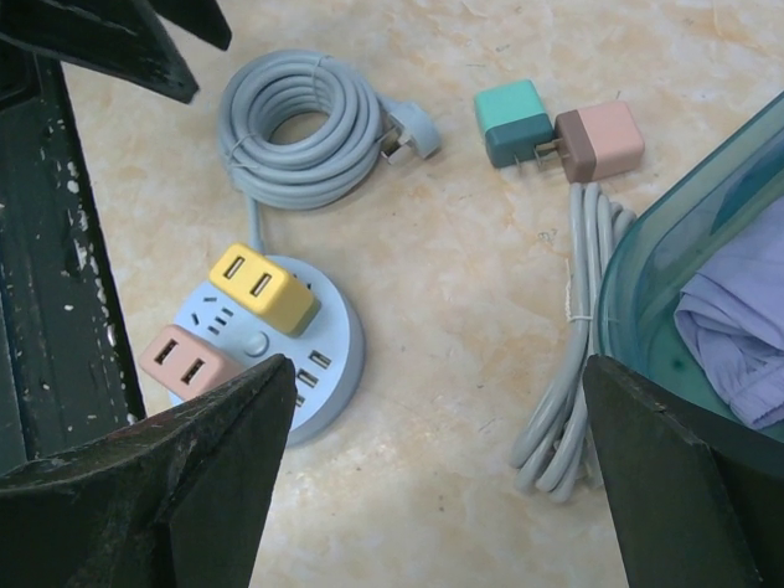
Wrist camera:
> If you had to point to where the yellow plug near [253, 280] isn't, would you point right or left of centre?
right
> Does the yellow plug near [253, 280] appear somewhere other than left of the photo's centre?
no
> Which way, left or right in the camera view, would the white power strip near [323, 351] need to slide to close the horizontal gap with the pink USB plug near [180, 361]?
left
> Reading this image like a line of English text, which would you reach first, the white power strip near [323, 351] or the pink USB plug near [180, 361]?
the pink USB plug
